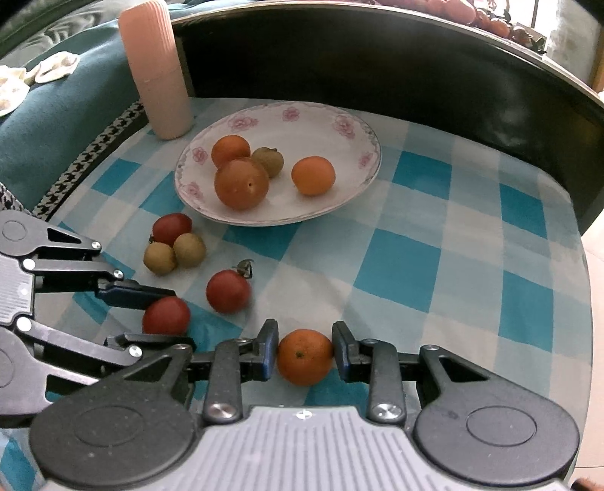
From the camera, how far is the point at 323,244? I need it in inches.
~7.9 in
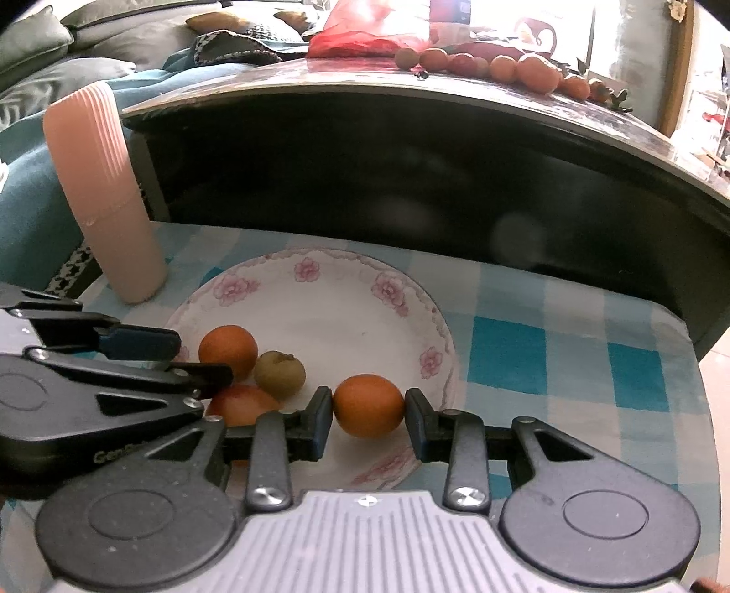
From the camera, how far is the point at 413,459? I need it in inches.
~5.4 in
